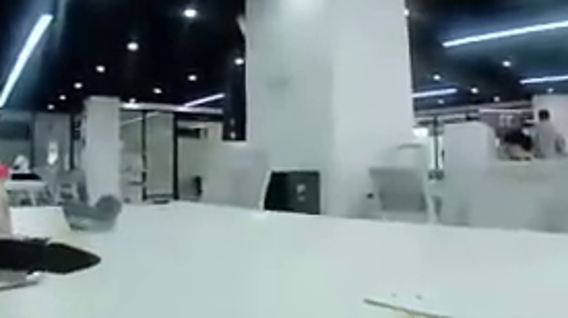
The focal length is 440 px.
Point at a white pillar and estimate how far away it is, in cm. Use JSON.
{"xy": [329, 81], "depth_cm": 309.4}
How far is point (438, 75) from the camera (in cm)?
474.4
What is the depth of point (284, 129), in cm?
344.8
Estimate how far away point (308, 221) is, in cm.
104.3
